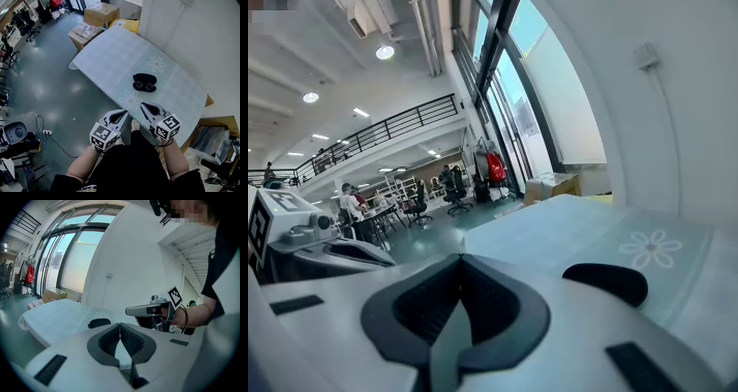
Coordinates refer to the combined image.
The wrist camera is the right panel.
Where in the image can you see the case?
(606, 283)

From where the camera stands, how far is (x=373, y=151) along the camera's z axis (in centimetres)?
367.0

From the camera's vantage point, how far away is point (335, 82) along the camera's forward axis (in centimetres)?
249.0

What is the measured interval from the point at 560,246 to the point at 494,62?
8.400ft

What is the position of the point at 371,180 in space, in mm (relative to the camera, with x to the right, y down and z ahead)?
(-3753, -414, 3928)

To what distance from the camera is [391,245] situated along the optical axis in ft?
9.189

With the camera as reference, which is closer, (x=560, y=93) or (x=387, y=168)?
(x=560, y=93)

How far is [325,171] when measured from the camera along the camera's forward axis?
323.7 centimetres

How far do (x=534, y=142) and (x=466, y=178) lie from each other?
264.3cm

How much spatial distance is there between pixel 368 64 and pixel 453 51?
2682 mm

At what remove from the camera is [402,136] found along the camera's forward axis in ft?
12.579

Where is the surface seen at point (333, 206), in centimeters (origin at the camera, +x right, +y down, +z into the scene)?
(-523.7, 50.8, 357.7)

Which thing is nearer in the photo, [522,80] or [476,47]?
[522,80]

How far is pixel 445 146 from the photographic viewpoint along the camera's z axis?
14.205 ft

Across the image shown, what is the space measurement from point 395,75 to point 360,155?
2750 millimetres

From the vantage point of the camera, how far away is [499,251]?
1.779 ft

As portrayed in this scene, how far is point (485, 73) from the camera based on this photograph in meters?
2.221
